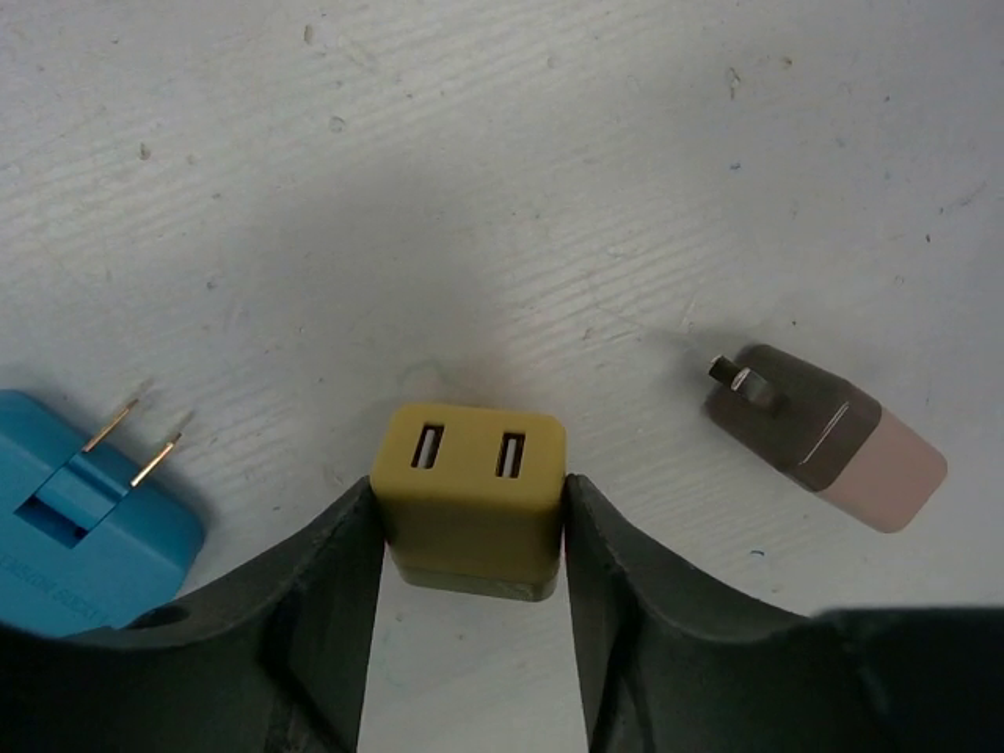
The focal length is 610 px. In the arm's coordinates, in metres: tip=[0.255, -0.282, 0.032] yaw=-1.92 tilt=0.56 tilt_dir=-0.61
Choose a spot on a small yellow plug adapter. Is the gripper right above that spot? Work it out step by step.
Small yellow plug adapter: pixel (469, 471)
Where the gripper would land: (478, 482)
Error right in the picture ≈ -0.004 m
Error up in the picture ≈ 0.010 m
Picture right, in the arm's axes = (cos(yaw), sin(yaw)) = (cos(-1.92), sin(-1.92)) = (-0.342, -0.940)
Picture up, in the arm's axes = (-sin(yaw), cos(yaw)) = (0.940, -0.342)
Move = error right × picture right + error up × picture up = -0.004 × (-0.342, -0.940) + 0.010 × (0.940, -0.342) = (0.011, 0.000) m
New position = tip + move = (0.255, -0.282) + (0.011, 0.000) = (0.266, -0.282) m
Distance to move = √(0.011² + 0.000²) = 0.011 m
Lined up (within 0.02 m)? 0.011 < 0.02, so yes
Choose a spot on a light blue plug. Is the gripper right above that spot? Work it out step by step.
Light blue plug: pixel (79, 526)
Where the gripper would land: (478, 482)
Error right in the picture ≈ -0.094 m
Error up in the picture ≈ -0.009 m
Picture right, in the arm's axes = (cos(yaw), sin(yaw)) = (cos(-1.92), sin(-1.92)) = (-0.342, -0.940)
Picture up, in the arm's axes = (-sin(yaw), cos(yaw)) = (0.940, -0.342)
Move = error right × picture right + error up × picture up = -0.094 × (-0.342, -0.940) + (-0.009) × (0.940, -0.342) = (0.024, 0.091) m
New position = tip + move = (0.255, -0.282) + (0.024, 0.091) = (0.279, -0.191) m
Distance to move = √(0.024² + 0.091²) = 0.094 m
Lined up (within 0.02 m)? 0.094 ≥ 0.02, so no
